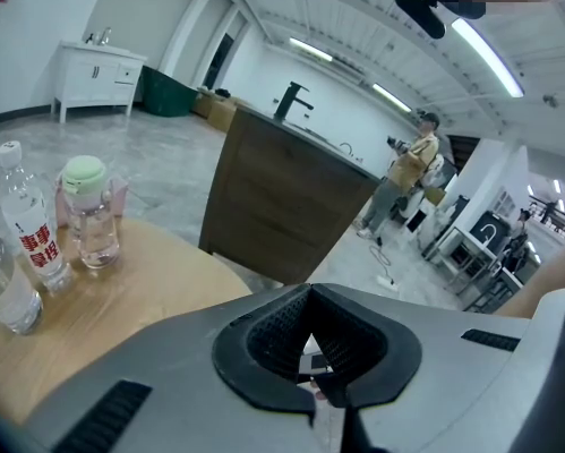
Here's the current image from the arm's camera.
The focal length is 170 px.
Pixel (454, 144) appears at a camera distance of 9.5 ft.
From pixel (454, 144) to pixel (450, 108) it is 4.2 ft.
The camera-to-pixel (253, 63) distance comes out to 12.1 ft.
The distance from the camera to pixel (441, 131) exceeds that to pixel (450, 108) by 2.9 ft.
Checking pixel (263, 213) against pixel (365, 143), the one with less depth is pixel (263, 213).
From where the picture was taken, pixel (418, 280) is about 5.6 ft away.
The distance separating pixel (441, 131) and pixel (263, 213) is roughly 18.1 ft.
